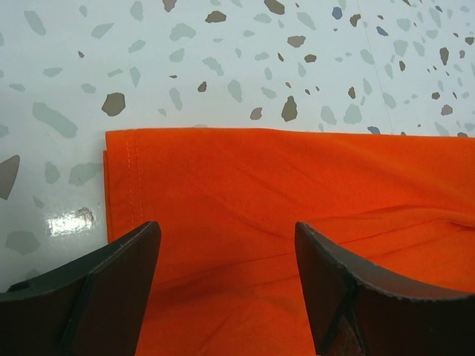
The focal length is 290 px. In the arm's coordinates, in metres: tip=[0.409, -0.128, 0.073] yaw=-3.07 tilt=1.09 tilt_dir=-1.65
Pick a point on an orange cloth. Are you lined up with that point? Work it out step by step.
Orange cloth: pixel (226, 192)
Spot straight below the gripper: (204, 232)
Offset right in the image ≈ 0.015 m
Offset up in the image ≈ 0.030 m
Image right, in the arm's axes = (cos(yaw), sin(yaw)) = (cos(-3.07), sin(-3.07)) = (-0.997, -0.072)
Image up, in the arm's axes = (-sin(yaw), cos(yaw)) = (0.072, -0.997)
Move = offset right · image right + offset up · image up = 0.015 · (-0.997, -0.072) + 0.030 · (0.072, -0.997) = (-0.013, -0.031) m
Target = tip + move = (0.409, -0.128) + (-0.013, -0.031) = (0.396, -0.159) m
Distance to move = √((-0.013)² + (-0.031)²) = 0.034 m
Lined up (within 0.02 m)? 0.034 ≥ 0.02, so no
